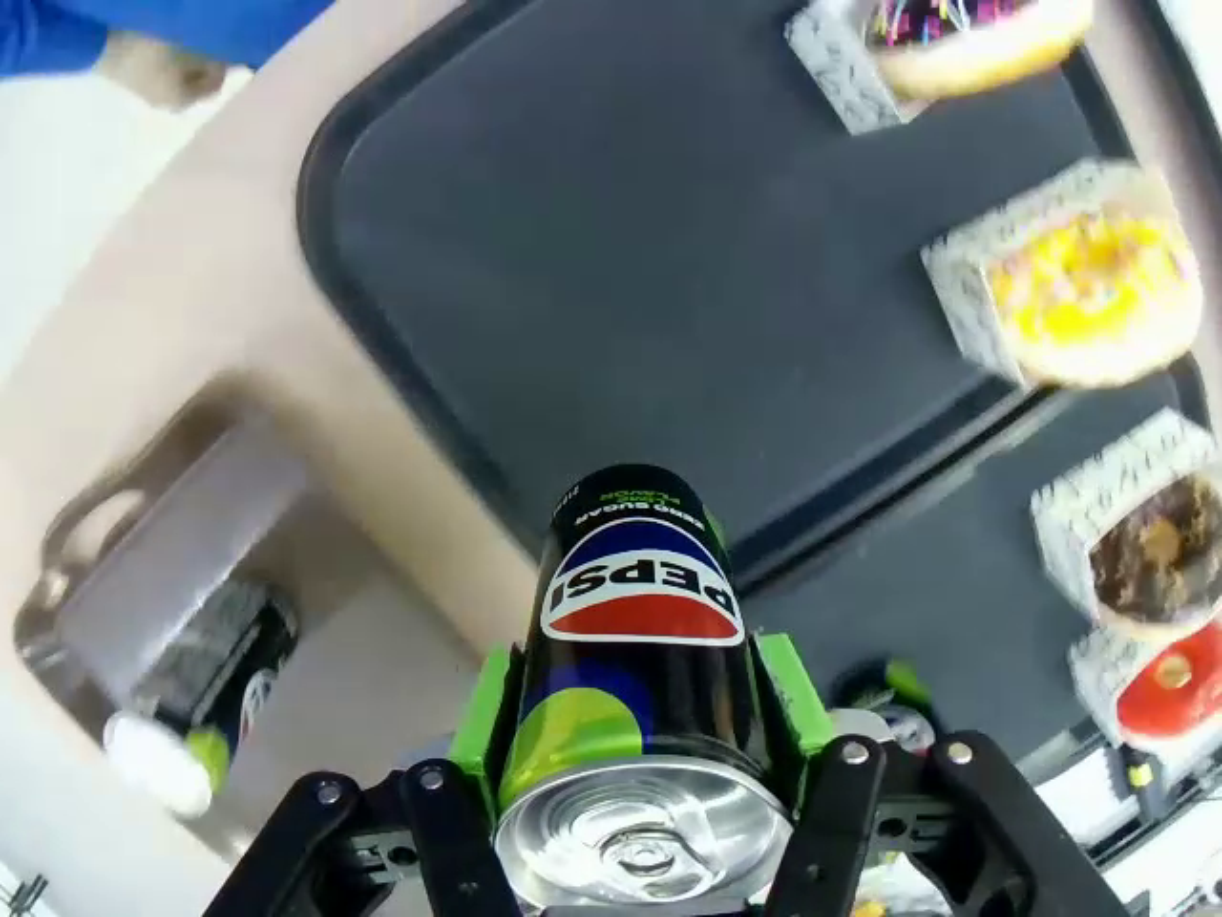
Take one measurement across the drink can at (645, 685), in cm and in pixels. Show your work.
Physical size ≈ 4.6 cm
Endpoints: (522, 685), (776, 685)
Apparent size = 776 − 522 = 254 px
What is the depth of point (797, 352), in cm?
28.0
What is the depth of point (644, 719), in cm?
10.0
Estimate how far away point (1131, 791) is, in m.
0.66
